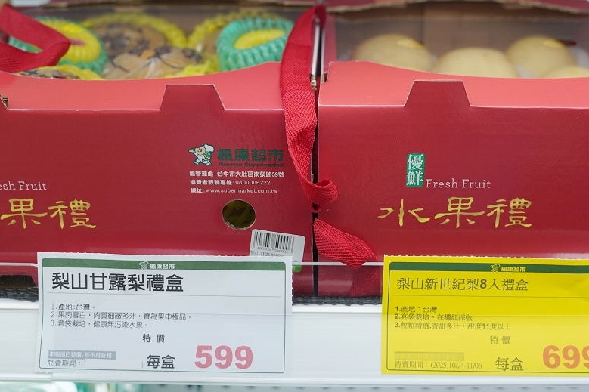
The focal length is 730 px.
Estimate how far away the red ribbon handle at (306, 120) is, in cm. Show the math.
Edges: (301, 14), (352, 267)
Actual span ~ 21.9 cm
Span in the image = sqrt((352 - 301)**2 + (267 - 14)**2) = 258 px
Depth = focal length * actual span / span in the image = 730 * 21.9 / 258 = 62.0 cm
